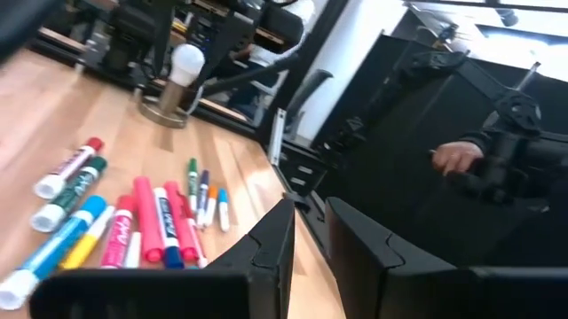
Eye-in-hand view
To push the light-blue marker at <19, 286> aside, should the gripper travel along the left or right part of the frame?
left
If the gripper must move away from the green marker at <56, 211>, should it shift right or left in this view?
right
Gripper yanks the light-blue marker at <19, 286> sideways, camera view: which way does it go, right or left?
right
